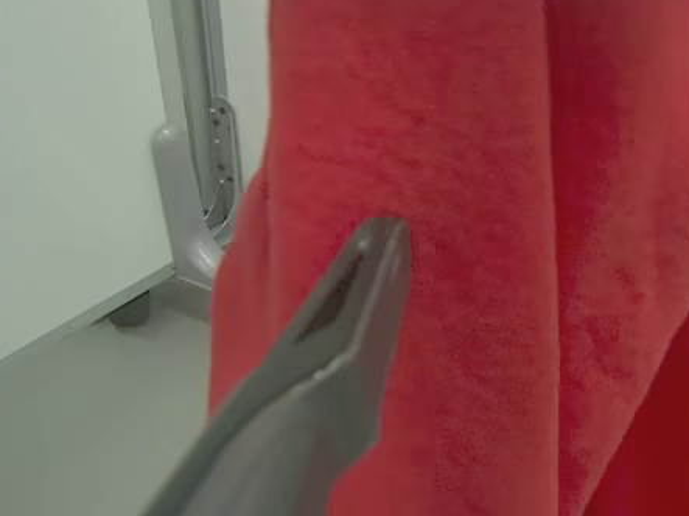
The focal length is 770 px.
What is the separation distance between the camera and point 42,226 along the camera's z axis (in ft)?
2.65

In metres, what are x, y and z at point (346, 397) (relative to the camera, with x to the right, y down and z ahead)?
(0.001, 0.016, 0.090)

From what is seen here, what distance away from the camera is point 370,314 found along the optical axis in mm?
95

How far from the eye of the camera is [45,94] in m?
0.76

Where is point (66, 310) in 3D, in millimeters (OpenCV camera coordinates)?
(-271, 50, 866)

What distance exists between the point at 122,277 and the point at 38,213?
13.4 cm

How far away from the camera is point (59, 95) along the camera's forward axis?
0.77 meters

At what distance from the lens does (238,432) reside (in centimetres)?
8.2

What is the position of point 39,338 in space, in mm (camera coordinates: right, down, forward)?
(-290, 76, 851)

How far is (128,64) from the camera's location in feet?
2.68

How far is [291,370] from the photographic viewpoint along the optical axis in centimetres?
8.8

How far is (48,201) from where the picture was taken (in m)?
0.80

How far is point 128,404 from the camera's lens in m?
0.89
